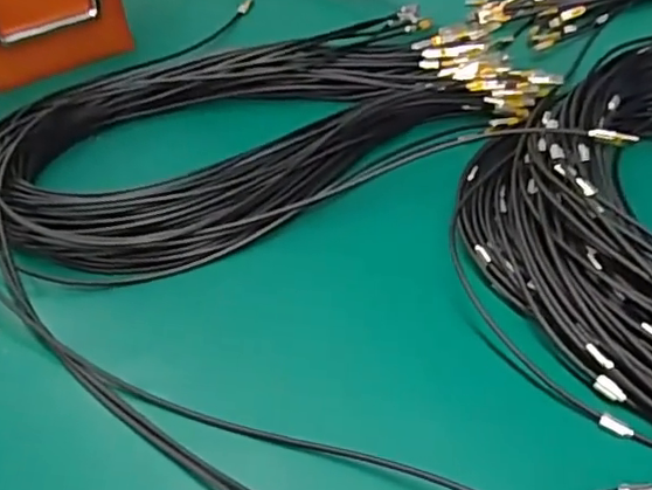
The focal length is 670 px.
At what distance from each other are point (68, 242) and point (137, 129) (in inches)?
6.53

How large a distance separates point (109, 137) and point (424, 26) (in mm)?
334

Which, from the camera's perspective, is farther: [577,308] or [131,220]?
[131,220]

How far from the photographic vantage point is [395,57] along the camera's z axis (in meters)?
0.629

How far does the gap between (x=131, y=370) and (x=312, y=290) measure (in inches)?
5.55

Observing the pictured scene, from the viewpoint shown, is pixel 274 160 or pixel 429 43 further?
pixel 429 43

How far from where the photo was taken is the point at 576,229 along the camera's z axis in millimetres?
424

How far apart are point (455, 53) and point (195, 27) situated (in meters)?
0.301

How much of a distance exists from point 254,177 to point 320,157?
54mm

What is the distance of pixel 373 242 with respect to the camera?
520mm

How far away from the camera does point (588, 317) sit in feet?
1.262

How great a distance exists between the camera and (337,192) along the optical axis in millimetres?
527

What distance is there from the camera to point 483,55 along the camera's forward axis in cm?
63.6

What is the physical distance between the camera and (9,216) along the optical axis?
0.477 metres

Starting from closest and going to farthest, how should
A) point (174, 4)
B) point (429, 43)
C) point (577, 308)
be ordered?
point (577, 308) < point (429, 43) < point (174, 4)

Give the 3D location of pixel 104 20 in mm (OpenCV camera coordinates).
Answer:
(-222, -225, 686)

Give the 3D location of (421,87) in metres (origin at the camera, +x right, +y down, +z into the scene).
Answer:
(0.080, -0.133, 0.571)

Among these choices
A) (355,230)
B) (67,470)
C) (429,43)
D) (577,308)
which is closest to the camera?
(577,308)

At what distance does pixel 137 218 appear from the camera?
1.626ft

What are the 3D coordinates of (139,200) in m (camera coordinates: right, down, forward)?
(-0.141, -0.034, 0.513)

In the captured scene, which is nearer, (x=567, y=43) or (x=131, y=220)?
(x=131, y=220)

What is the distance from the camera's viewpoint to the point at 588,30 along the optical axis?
0.688m

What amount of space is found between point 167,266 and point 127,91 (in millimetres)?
218
